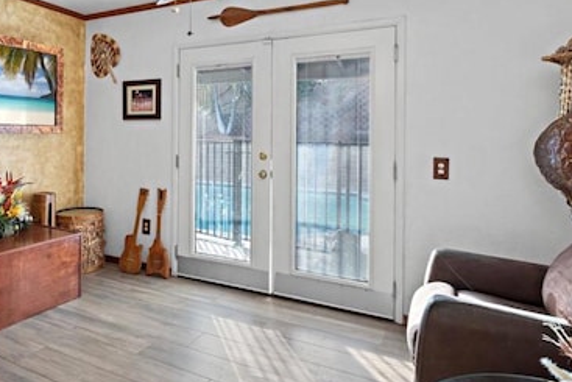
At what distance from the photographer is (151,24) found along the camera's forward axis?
12.1 feet

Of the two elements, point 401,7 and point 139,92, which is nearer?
point 401,7

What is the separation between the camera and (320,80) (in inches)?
126

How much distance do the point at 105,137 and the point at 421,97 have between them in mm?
2833

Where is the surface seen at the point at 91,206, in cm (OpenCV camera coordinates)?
(-193, 15, 413)

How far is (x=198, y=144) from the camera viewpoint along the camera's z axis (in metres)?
3.67

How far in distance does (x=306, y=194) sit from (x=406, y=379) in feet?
4.43

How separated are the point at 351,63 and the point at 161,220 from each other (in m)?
2.10

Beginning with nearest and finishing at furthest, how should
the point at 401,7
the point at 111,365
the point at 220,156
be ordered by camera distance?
the point at 111,365 < the point at 401,7 < the point at 220,156

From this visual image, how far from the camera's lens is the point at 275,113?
3.33 meters

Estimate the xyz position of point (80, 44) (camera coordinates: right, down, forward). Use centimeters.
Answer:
(-203, -144, 391)

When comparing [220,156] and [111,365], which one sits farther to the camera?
[220,156]

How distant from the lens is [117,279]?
369 cm

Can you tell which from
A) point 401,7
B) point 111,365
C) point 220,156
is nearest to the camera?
point 111,365

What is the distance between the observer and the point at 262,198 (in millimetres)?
3449

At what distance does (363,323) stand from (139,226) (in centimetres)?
207

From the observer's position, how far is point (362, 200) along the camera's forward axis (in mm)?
3200

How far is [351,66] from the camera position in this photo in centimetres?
310

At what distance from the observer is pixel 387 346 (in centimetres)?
284

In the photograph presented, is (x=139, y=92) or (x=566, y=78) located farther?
(x=139, y=92)

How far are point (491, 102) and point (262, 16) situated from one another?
1.69 m

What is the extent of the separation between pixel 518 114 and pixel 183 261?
2.73 m

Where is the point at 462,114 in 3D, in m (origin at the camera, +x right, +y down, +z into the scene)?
(1.08, -0.50, 2.88)
